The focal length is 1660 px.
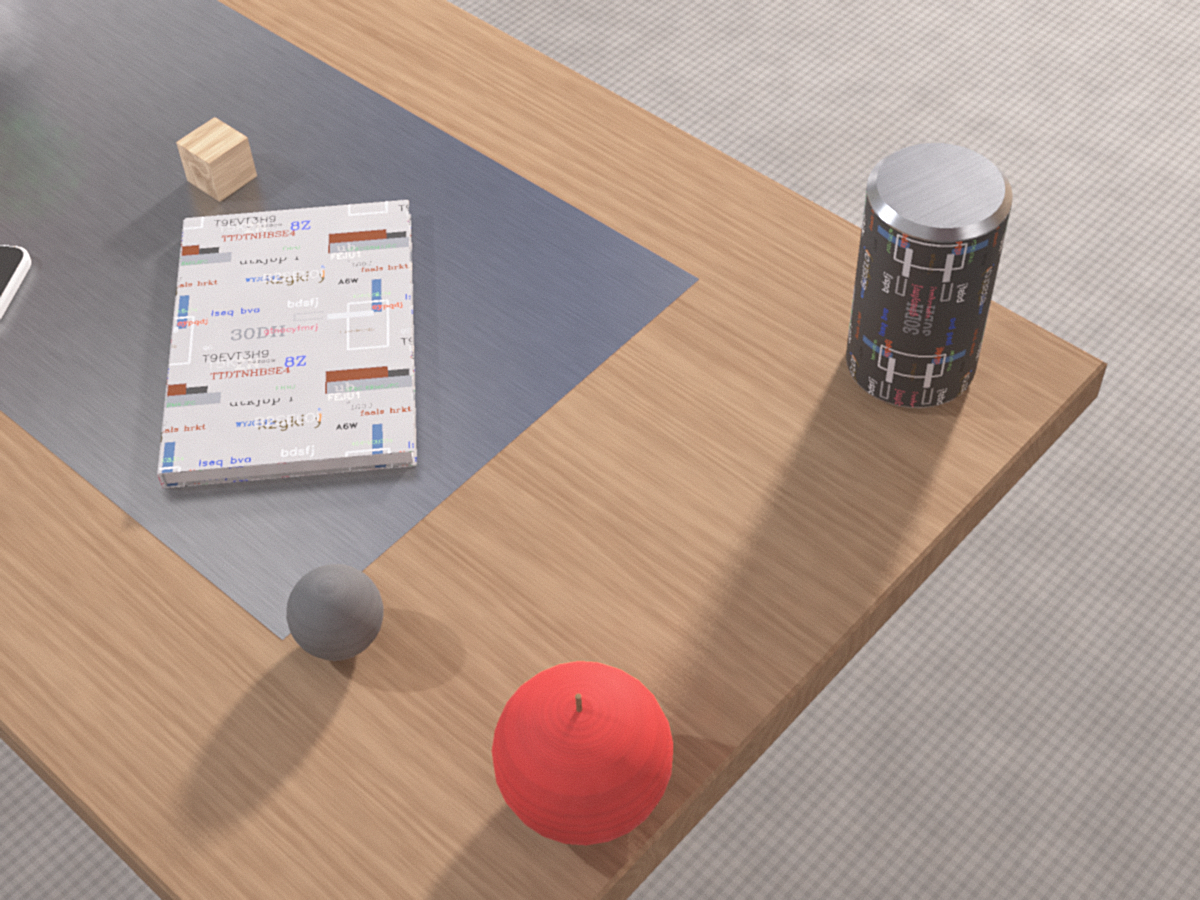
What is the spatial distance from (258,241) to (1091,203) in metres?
1.383

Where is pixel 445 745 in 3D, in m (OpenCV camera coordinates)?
(-0.067, 0.128, 0.717)

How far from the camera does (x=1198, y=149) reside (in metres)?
2.083

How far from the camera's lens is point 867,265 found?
778mm

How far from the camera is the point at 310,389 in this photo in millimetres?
835

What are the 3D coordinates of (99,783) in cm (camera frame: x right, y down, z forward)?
(-21.5, 14.3, 71.0)

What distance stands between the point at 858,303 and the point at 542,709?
0.898 feet

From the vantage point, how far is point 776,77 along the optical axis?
7.215ft

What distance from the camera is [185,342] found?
858 millimetres

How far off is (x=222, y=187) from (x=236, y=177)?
1.1 cm

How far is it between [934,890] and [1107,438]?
0.574 meters

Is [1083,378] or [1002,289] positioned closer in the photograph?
[1083,378]

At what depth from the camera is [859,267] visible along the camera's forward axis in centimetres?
79.1

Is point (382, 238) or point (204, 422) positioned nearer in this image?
point (204, 422)

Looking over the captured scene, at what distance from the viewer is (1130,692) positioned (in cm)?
159.0

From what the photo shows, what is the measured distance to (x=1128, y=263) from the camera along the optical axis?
6.425ft

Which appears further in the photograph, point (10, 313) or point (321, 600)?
point (10, 313)

